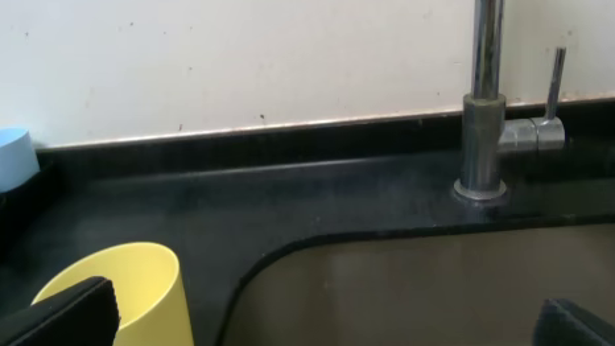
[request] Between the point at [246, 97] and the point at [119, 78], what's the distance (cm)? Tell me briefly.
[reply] It's about 14.5 centimeters.
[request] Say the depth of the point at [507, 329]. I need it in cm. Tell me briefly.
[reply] That's 42.4 centimeters.
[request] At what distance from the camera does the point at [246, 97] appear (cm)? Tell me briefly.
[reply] That's 49.4 centimeters.
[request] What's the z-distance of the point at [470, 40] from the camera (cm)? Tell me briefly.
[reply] Approximately 44.6 centimeters.
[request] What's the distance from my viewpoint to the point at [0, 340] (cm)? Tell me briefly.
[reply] 6.9 centimeters from the camera.
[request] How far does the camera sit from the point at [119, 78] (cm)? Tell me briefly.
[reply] Somewhere near 49.6 centimeters.
